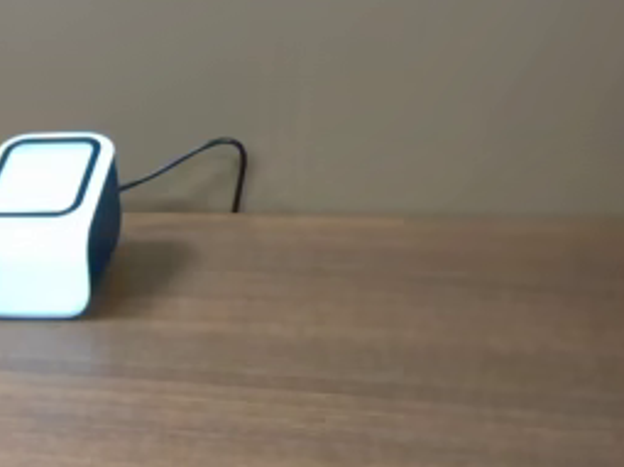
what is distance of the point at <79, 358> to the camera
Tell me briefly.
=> About 45.6 centimetres from the camera.
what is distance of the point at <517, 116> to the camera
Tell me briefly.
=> About 58.8 centimetres from the camera.
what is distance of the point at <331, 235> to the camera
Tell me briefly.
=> About 59.6 centimetres from the camera.
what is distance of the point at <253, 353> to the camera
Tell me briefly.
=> About 45.6 centimetres from the camera.
